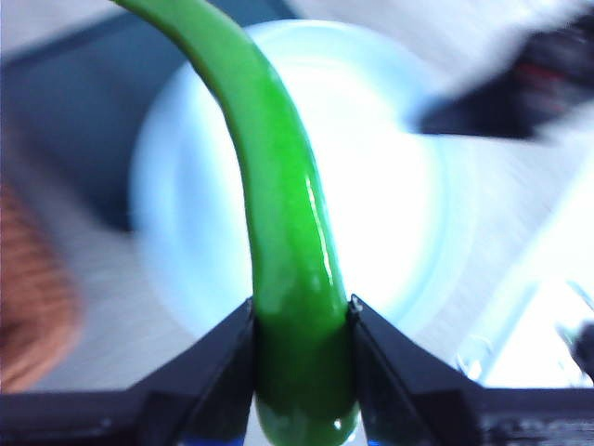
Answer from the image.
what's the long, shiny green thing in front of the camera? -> it looks like a long green pepper, possibly a plastic one.
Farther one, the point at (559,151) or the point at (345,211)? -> point at (559,151)
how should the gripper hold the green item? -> gently, without squeezing too hard
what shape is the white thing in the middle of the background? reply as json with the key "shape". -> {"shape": "round"}
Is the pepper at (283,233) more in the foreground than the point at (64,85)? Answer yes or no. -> yes
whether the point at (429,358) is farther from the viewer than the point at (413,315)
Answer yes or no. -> no
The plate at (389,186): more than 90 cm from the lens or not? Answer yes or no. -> no
